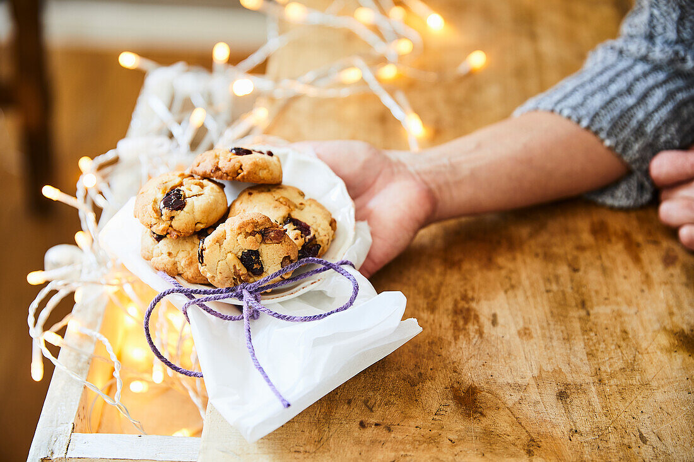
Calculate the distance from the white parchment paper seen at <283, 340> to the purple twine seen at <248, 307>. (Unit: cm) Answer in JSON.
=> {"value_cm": 3.2}
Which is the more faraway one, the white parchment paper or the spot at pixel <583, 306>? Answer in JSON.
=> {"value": "spot at pixel <583, 306>"}
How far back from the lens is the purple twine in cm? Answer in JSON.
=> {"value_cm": 49.2}
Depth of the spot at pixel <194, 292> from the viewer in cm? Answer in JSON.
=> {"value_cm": 49.6}
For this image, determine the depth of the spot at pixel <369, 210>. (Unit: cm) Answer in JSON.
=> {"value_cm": 60.5}
